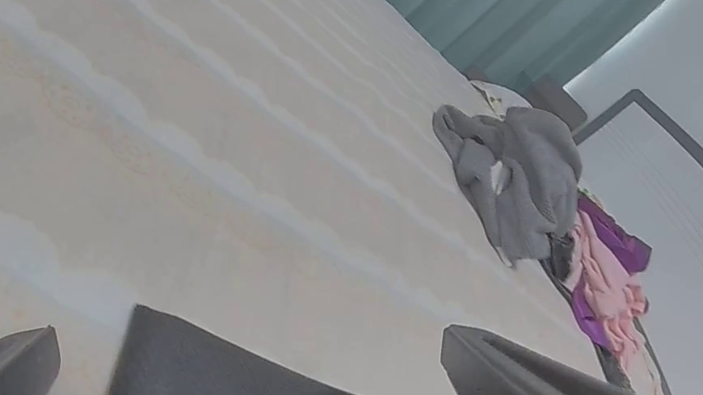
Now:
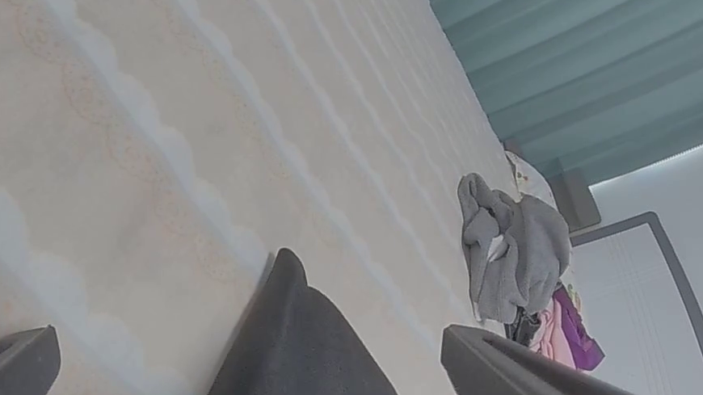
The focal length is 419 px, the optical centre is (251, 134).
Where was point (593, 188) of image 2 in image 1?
[568, 87]
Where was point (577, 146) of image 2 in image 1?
[537, 54]
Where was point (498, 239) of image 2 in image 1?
[497, 166]
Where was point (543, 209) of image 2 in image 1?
[534, 117]
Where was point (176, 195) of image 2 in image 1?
out of view
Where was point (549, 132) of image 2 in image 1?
[505, 49]
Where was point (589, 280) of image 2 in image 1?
[601, 176]
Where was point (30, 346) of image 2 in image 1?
on the gripper
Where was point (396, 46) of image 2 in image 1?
out of view
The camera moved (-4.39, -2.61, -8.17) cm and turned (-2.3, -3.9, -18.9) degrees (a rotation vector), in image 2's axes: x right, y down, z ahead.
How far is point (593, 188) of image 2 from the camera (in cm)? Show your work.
In image 1: (568, 87)
Lens distortion: too large to triangulate
Estimated depth ≈ 148.1 cm
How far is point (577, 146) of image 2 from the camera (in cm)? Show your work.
In image 1: (537, 54)
Lens distortion: too large to triangulate
Estimated depth ≈ 146.8 cm
